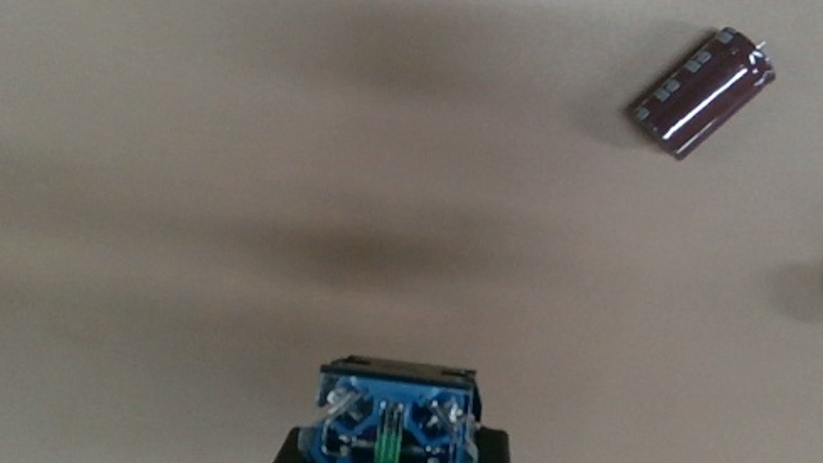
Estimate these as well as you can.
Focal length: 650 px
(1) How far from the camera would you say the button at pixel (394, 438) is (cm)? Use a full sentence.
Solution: In this image, the depth of the button at pixel (394, 438) is roughly 13.8 cm.
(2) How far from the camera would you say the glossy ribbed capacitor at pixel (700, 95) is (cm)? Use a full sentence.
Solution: In this image, the depth of the glossy ribbed capacitor at pixel (700, 95) is roughly 26.6 cm.
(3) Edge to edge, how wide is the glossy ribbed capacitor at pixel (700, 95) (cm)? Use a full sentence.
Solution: The physical width of the glossy ribbed capacitor at pixel (700, 95) comes out to 3.0 cm.
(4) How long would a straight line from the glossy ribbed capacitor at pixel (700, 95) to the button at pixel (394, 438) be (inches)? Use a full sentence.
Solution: The button at pixel (394, 438) lies at a distance from the glossy ribbed capacitor at pixel (700, 95) of about 7.8 in.
